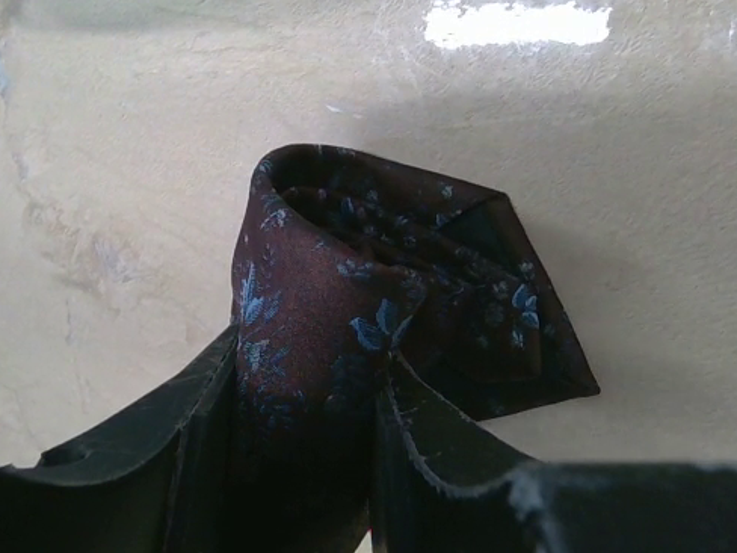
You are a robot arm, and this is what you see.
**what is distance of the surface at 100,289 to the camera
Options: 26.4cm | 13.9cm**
26.4cm

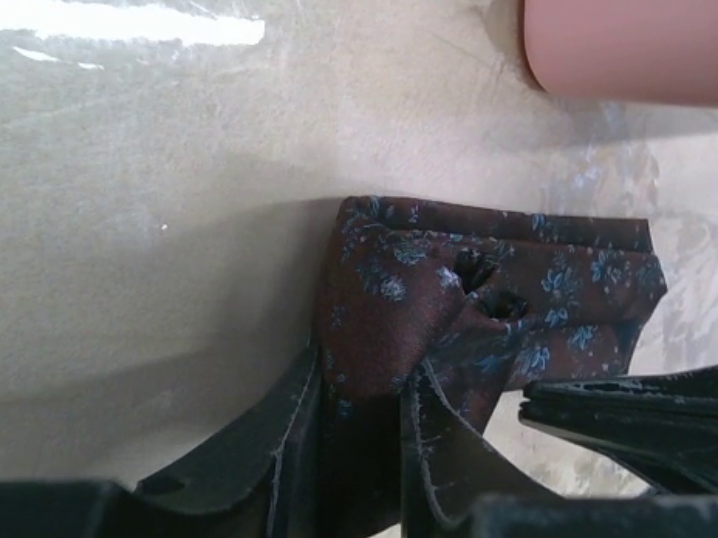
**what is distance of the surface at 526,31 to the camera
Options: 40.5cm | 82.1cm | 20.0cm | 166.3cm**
20.0cm

